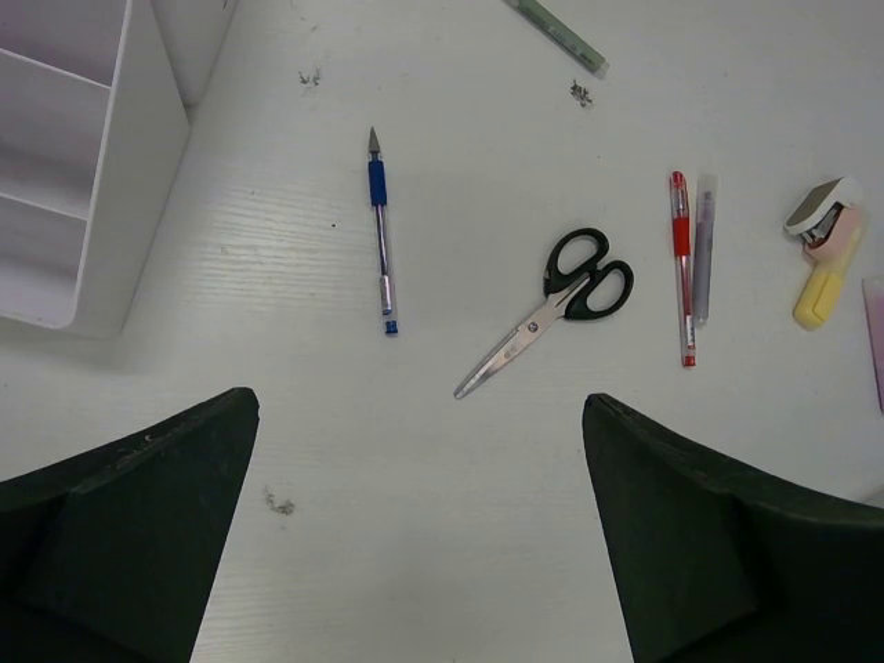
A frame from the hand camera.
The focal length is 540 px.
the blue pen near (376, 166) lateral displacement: Left 1.4 inches
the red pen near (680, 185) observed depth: 16.2 inches
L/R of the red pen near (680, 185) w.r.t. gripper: Right
